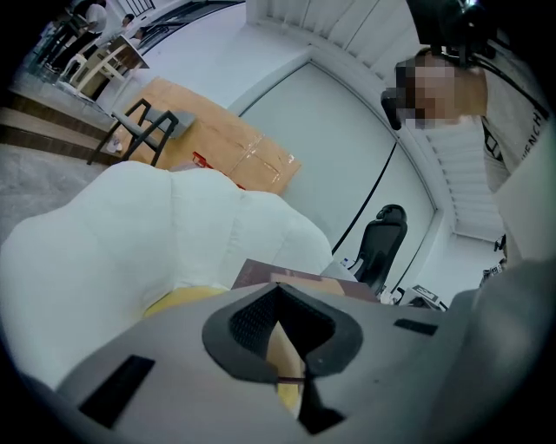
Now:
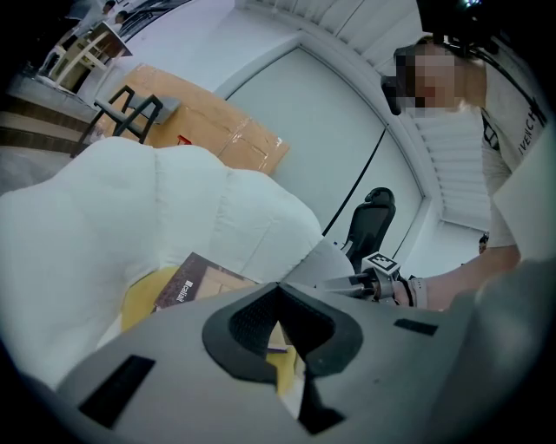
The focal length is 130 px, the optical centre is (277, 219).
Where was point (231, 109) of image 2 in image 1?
[244, 126]
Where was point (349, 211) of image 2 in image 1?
[360, 228]
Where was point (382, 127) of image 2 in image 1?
[393, 140]
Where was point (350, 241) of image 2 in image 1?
[361, 259]
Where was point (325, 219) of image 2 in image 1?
[335, 236]
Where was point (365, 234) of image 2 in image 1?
[376, 252]
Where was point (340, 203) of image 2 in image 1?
[351, 219]
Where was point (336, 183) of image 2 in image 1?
[347, 199]
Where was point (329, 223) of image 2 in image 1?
[339, 240]
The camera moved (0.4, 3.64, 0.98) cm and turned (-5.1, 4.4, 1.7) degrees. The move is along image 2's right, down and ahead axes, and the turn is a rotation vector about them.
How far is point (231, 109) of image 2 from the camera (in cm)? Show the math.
In image 1: (244, 126)
Lens distortion: too large to triangulate
Depth by eye ≈ 80.0 cm
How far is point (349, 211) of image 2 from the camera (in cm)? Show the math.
In image 1: (360, 228)
Lens distortion: too large to triangulate
Depth by eye ≈ 144.4 cm
